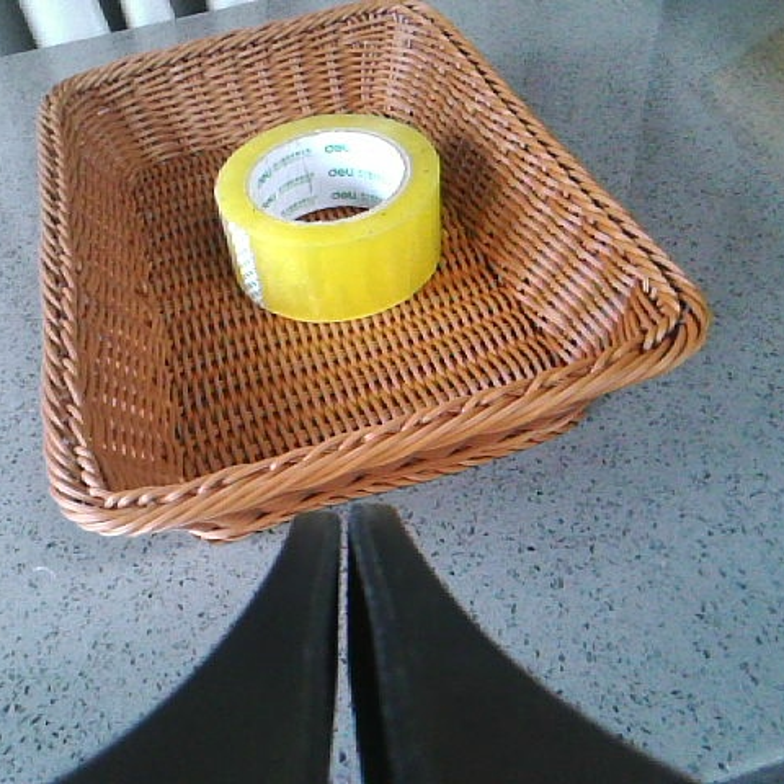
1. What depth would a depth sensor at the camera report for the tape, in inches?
14.1
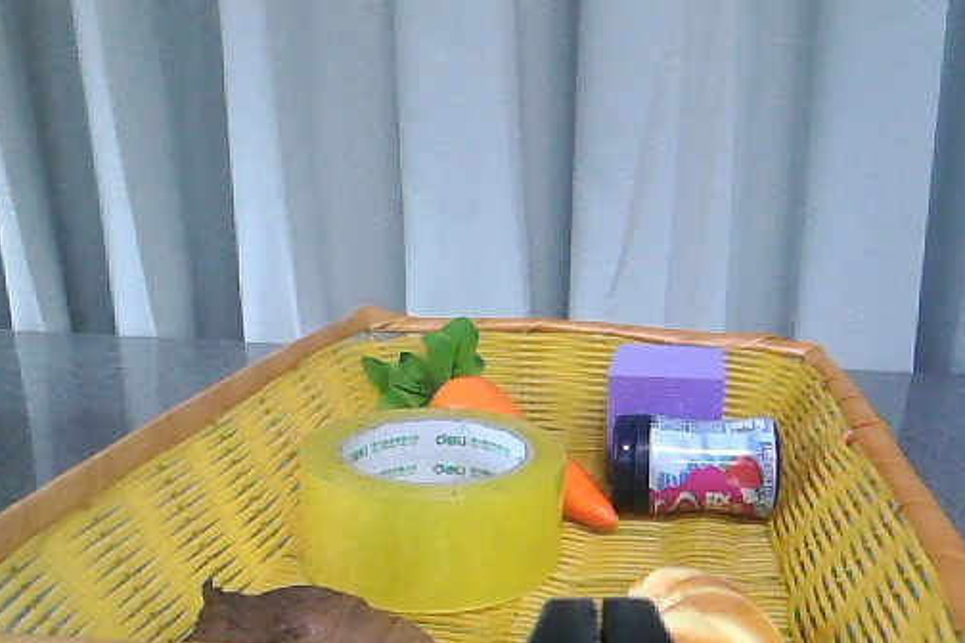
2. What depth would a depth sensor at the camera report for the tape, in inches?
13.8
